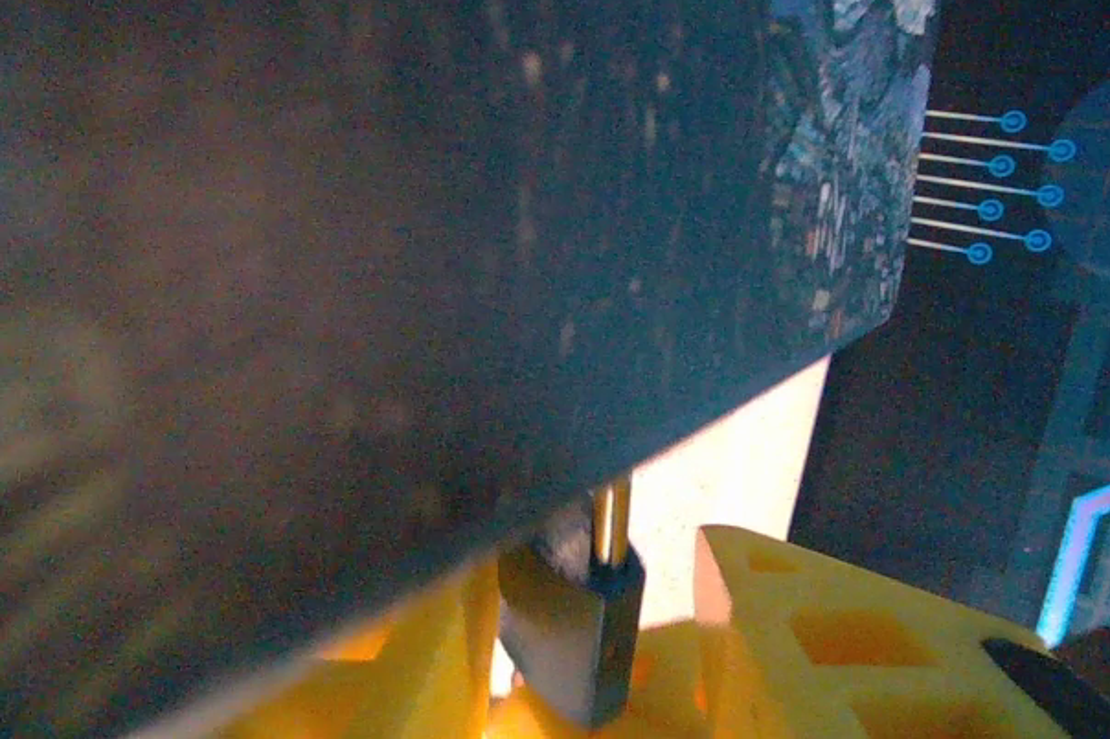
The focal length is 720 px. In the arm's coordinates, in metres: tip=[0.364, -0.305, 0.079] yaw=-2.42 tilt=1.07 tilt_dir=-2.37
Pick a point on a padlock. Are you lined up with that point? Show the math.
Padlock: at (574, 638)
Spot straight below the gripper: (597, 559)
Gap right in the image ≈ -0.010 m
Gap up in the image ≈ -0.003 m
Image right, in the arm's axes = (cos(yaw), sin(yaw)) = (cos(-2.42), sin(-2.42)) = (-0.751, -0.661)
Image up, in the arm's axes = (-sin(yaw), cos(yaw)) = (0.661, -0.751)
Move = gap right × image right + gap up × image up = -0.010 × (-0.751, -0.661) + (-0.003) × (0.661, -0.751) = (0.006, 0.009) m
New position = tip + move = (0.364, -0.305) + (0.006, 0.009) = (0.370, -0.296) m
Length of the move = √(0.006² + 0.009²) = 0.011 m
Lined up (within 0.02 m)? 0.011 < 0.02, so yes
